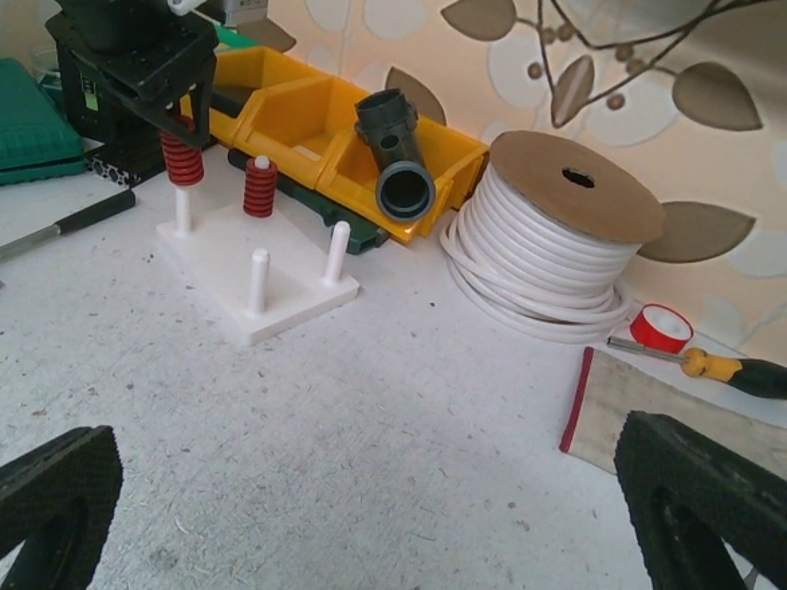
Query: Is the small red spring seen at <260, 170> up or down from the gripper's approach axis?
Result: Down.
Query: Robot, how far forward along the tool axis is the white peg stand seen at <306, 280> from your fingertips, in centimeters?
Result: 33.0 cm.
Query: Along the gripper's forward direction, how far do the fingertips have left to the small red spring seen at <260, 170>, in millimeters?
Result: 397 mm.
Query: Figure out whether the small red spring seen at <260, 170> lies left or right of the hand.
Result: Left.
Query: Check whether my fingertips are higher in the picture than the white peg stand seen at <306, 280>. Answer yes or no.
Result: No.
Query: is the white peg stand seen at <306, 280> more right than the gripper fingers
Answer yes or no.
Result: No.
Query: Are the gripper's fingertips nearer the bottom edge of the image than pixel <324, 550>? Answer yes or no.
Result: No.
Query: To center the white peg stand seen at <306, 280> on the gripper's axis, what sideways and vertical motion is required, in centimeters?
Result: 4.9 cm to the left and 14.5 cm down.
